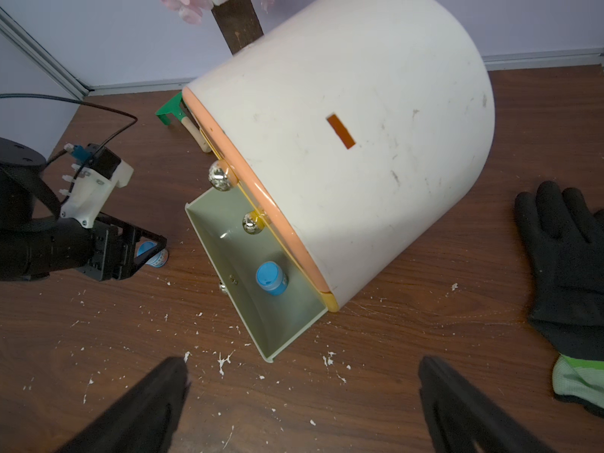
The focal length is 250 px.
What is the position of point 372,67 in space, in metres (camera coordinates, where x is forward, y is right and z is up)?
(0.159, 0.043, 0.091)

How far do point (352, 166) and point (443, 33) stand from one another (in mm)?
105

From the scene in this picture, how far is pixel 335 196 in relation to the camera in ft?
0.494

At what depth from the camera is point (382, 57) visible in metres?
0.161

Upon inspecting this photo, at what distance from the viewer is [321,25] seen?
0.173 metres

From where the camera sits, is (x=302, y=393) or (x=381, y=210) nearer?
(x=381, y=210)

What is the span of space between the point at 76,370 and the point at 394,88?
0.558 meters

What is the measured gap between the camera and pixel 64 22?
537mm

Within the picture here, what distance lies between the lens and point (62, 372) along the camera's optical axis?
39.0 centimetres

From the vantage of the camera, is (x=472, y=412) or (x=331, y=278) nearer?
(x=472, y=412)

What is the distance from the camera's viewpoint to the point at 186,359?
36.0 cm

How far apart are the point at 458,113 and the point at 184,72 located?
24.96 inches

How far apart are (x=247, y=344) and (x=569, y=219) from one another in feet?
1.426

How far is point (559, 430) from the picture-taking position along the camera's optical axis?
0.268 m

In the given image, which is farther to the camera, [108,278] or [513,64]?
[513,64]

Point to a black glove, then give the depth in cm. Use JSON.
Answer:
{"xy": [577, 274], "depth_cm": 30.6}

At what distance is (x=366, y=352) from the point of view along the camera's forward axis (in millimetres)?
326

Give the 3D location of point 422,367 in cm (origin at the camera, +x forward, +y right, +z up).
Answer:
(9.4, 4.3, -4.8)
